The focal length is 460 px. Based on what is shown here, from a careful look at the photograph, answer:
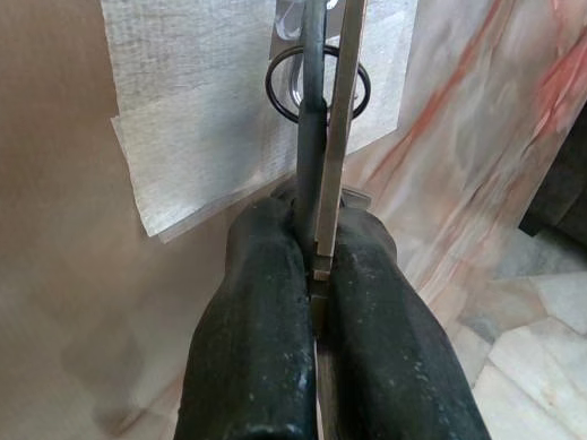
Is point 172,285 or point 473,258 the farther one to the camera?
point 473,258

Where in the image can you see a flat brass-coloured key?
[342, 115]

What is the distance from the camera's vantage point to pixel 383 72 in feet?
0.438

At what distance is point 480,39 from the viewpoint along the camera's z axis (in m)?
0.179

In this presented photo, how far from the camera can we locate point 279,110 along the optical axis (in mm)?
105

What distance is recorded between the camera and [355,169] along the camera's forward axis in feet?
0.506

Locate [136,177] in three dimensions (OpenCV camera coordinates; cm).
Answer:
(-3.0, -0.8, 8.5)

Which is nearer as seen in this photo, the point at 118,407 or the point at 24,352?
the point at 24,352

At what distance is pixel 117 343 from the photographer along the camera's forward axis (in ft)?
0.352

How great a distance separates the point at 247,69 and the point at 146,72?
0.077 feet

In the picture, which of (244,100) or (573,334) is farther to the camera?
(573,334)

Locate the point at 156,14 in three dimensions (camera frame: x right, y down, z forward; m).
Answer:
(-0.022, -0.033, 0.070)

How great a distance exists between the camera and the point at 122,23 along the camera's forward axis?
67 mm

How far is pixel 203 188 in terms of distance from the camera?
0.329 feet

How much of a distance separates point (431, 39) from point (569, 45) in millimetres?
210

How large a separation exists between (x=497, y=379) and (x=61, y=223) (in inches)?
43.60

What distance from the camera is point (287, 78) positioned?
102mm
